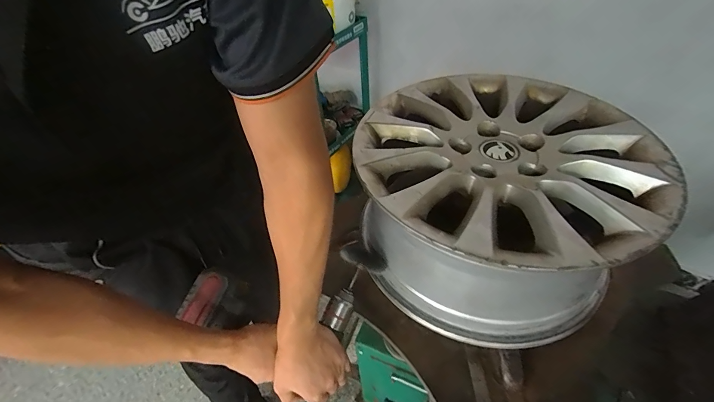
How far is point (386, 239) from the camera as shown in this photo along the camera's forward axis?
52.7cm

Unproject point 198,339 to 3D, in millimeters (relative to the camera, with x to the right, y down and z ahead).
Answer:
(-203, 177, 429)

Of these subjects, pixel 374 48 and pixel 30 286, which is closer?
pixel 30 286

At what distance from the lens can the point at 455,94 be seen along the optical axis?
629 millimetres

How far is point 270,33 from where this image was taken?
254 millimetres

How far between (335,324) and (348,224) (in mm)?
223

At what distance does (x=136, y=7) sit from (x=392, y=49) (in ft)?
4.379

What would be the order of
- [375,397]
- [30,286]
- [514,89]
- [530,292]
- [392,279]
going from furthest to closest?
[375,397]
[514,89]
[392,279]
[530,292]
[30,286]

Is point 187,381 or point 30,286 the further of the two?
point 187,381

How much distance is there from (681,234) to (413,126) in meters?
1.524

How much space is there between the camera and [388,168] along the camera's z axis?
1.626 feet

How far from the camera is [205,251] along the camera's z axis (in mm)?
586

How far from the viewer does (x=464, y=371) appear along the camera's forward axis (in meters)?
0.506

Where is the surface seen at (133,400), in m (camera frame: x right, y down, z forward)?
(-0.786, 0.702, 1.185)

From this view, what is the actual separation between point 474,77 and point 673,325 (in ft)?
2.176

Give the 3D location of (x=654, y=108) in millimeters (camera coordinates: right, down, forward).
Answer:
(1162, -360, 1314)

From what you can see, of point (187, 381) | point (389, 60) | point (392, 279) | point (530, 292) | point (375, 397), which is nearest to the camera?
point (530, 292)

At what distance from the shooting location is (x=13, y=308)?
32.0cm

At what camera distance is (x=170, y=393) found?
46.81 inches

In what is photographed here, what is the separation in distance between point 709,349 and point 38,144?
103.4cm

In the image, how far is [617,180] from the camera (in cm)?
46.1

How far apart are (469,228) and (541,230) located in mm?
91

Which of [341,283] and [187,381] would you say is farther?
[187,381]
